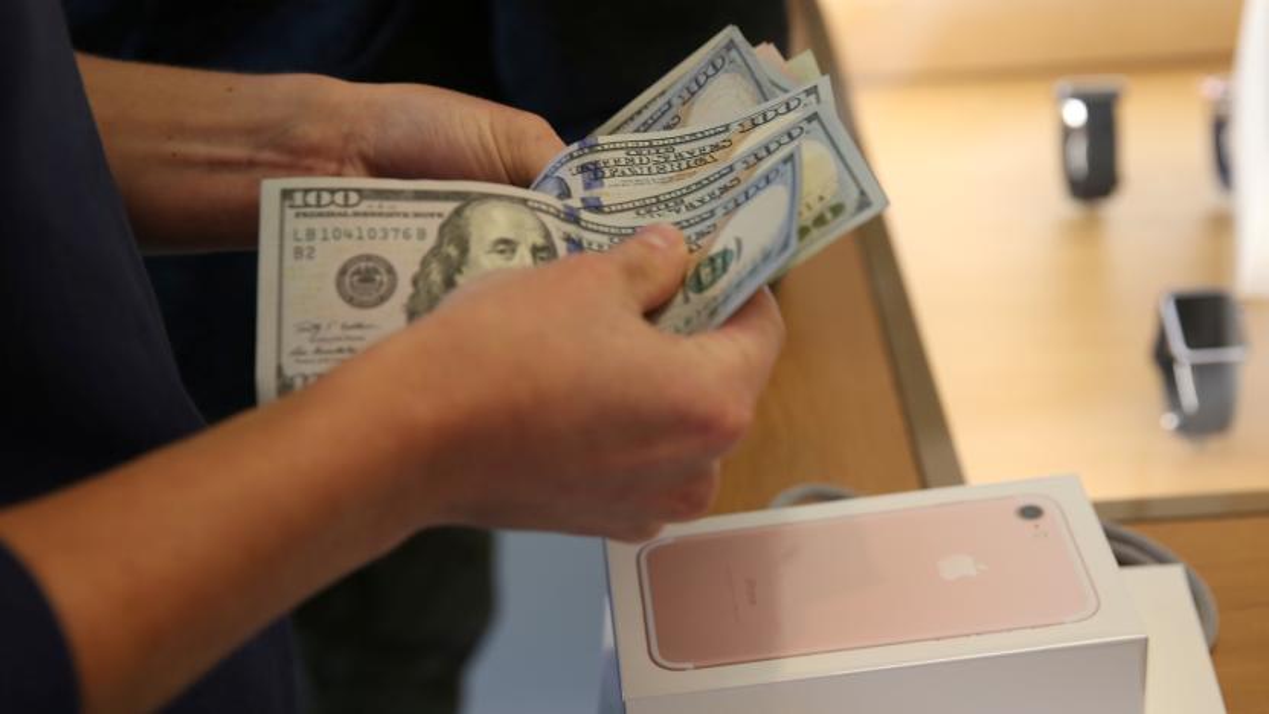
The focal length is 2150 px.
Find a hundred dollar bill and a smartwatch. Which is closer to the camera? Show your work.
Hundred dollar bill: at (462, 238), depth ≈ 58.1 cm
Smartwatch: at (1199, 360), depth ≈ 81.8 cm
Depths: 58.1 < 81.8
Closer: hundred dollar bill
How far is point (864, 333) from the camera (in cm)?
76.1
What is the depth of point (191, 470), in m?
0.446
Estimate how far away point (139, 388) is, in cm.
51.8
